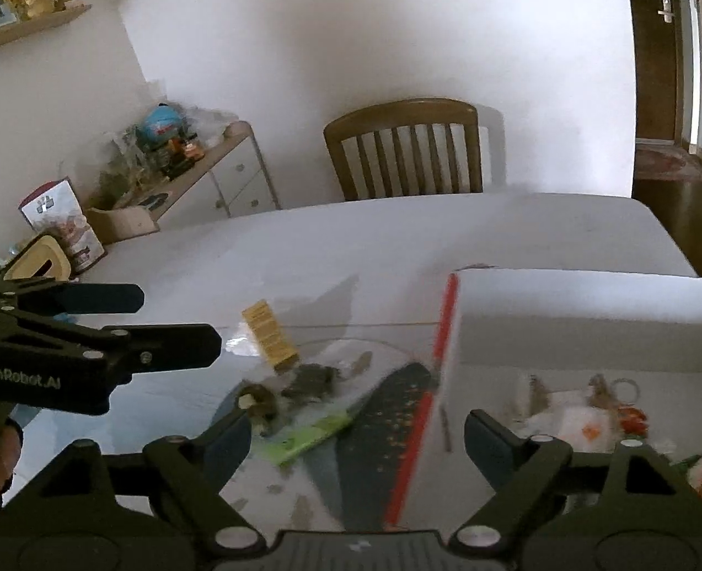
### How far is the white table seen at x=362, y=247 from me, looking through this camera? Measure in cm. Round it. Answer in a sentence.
From the viewpoint of this photo, the white table seen at x=362, y=247 is 57 centimetres away.

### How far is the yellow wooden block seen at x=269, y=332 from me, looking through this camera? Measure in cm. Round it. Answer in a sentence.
From the viewpoint of this photo, the yellow wooden block seen at x=269, y=332 is 41 centimetres away.

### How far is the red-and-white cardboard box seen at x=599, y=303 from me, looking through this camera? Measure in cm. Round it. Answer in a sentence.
From the viewpoint of this photo, the red-and-white cardboard box seen at x=599, y=303 is 28 centimetres away.

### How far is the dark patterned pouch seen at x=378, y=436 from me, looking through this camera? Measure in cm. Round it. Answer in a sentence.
From the viewpoint of this photo, the dark patterned pouch seen at x=378, y=436 is 33 centimetres away.

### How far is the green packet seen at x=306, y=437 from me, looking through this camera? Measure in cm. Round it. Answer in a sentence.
From the viewpoint of this photo, the green packet seen at x=306, y=437 is 33 centimetres away.

